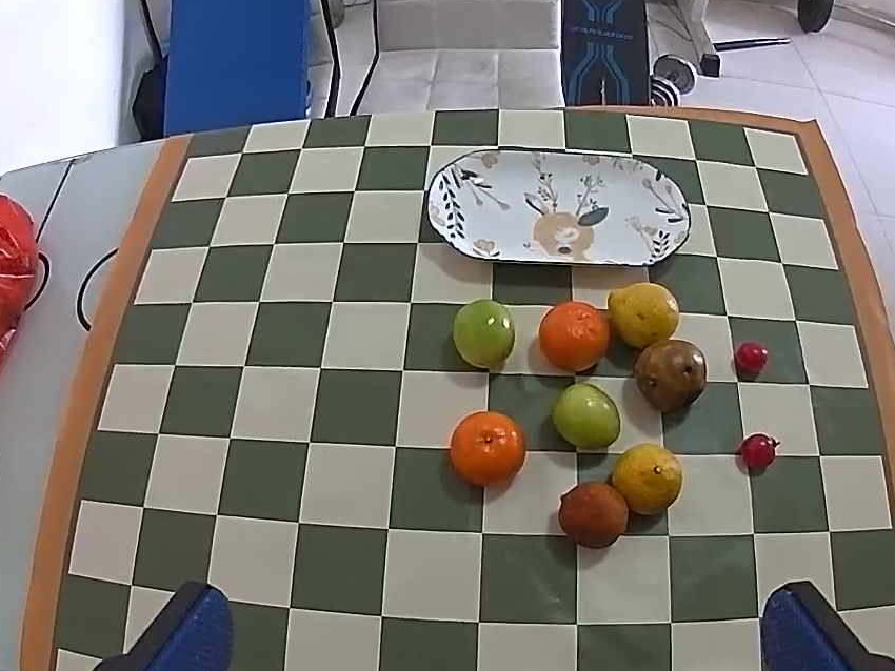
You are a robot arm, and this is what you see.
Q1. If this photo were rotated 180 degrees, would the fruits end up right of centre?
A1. no

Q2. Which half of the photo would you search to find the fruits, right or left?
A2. right

